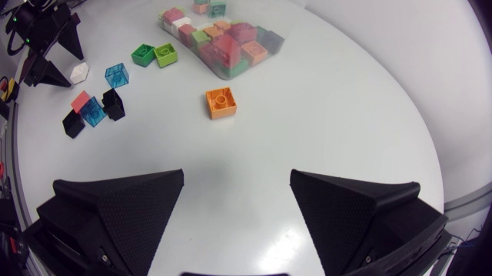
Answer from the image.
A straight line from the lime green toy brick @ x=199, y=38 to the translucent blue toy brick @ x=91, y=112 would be 188 millimeters long.
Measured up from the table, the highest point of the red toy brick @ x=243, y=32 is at 101 millimeters.
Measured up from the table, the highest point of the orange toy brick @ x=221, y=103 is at 20 millimeters.
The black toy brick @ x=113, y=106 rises 32 millimeters from the table.
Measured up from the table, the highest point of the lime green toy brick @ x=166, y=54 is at 23 millimeters.
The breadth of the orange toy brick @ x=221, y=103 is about 34 millimeters.
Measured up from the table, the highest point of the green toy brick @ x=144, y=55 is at 23 millimeters.
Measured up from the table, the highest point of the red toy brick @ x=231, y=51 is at 80 millimeters.
